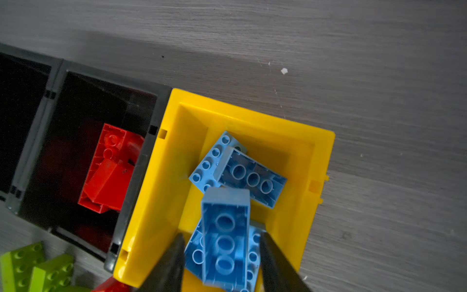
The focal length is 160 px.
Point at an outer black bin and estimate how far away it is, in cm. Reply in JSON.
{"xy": [93, 97], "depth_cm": 17.8}
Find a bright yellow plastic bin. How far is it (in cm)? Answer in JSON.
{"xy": [182, 150], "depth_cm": 14.7}
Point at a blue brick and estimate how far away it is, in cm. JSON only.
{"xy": [202, 178], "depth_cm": 17.1}
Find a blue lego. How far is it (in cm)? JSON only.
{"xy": [239, 172], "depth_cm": 14.7}
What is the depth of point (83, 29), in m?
0.26
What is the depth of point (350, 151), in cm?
17.1
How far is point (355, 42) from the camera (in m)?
0.18
